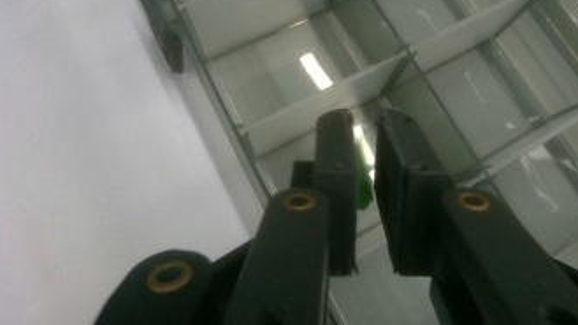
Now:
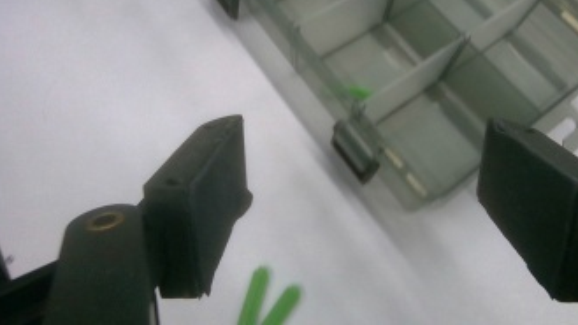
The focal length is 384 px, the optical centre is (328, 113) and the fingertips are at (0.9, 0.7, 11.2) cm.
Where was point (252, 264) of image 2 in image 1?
out of view
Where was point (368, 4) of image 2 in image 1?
[359, 87]
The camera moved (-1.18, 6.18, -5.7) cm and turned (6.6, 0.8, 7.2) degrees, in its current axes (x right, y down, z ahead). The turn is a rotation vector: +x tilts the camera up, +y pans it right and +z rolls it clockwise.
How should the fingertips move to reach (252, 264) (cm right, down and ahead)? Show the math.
In image 1: out of view, so can't triangulate
Depth by eye ~ 17.0 cm
Right of the camera = (x - centre x) * depth / focal length = (252 - 328) * 17.0 / 384 = -3.4 cm
Down from the camera = (y - centre y) * depth / focal length = (264 - 113) * 17.0 / 384 = 6.7 cm
Offset = (right, down, depth) - fingertips = (-3.4, 6.7, 17.0) - (0.9, 0.7, 11.2) = (-4.3, 6.0, 5.8) cm
Between the fingers? no
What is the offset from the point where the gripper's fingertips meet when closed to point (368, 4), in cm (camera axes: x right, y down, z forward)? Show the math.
In image 1: (359, 87)
Lens distortion: small
Corrected for the turn = (359, 87) rotated by (-6.6, -0.8, -7.2) degrees = (353, 128)
Shift in y = 128 - 4 = 124 px
Pixels from centre = 128 - 113 = 15 px
Depth = (focal length * move down - pixels from centre * move ahead) / shift = (384 * 6.18 - 15 * (-5.7)) / 124 = (2373.12 - (-85.5)) / 124 = 2458.62 / 124 = 19.8 cm
Right of the camera = (x - centre x) * depth / focal length = (368 - 328) * 19.8 / 384 = 2.1 cm
Down from the camera = (y - centre y) * depth / focal length = (4 - 113) * 19.8 / 384 = -5.6 cm
Offset = (right, down, depth) - fingertips = (2.1, -5.6, 19.8) - (0.9, 0.7, 11.2) = (1.2, -6.3, 8.6) cm
Between the fingers? no
